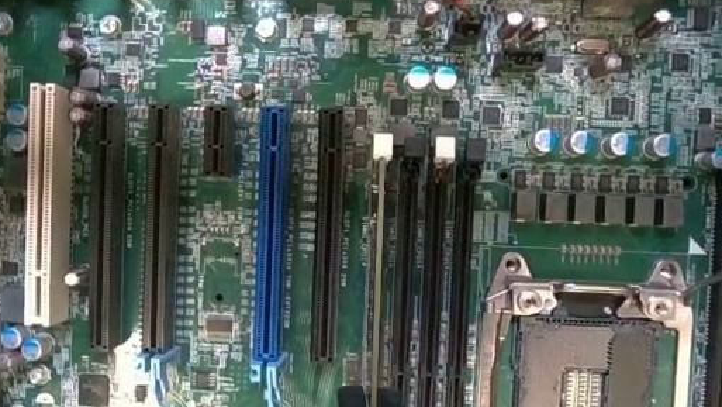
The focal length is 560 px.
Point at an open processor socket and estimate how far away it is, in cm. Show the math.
Position in the image: (581, 385)
Edges: (477, 373), (689, 381)
Size in pixels = √((689 − 477)² + (381 − 373)²) = 212 px
Actual size ≈ 7.7 cm
Depth = focal length × actual size / size in pixels = 560 × 7.7 / 212 = 20.3 cm
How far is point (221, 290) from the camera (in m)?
0.207
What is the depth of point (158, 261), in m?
0.200
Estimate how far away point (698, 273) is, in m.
0.199
